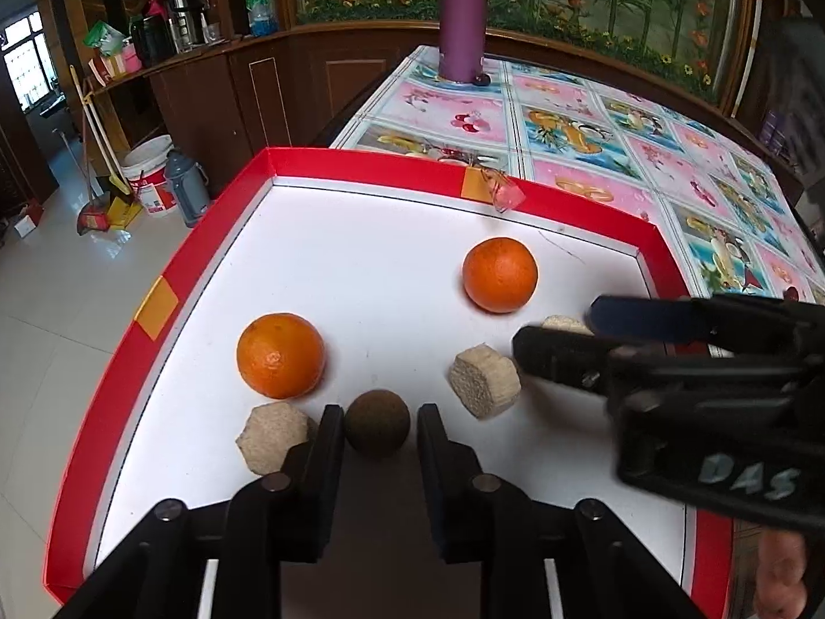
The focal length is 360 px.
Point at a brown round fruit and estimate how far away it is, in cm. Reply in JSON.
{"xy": [378, 423], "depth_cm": 10.4}
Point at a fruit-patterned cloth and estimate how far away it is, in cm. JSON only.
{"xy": [614, 130], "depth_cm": 30.9}
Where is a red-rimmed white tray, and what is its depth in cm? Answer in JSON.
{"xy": [364, 164], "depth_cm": 19.1}
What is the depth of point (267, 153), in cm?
18.9
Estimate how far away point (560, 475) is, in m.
0.112
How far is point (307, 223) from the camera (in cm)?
18.8
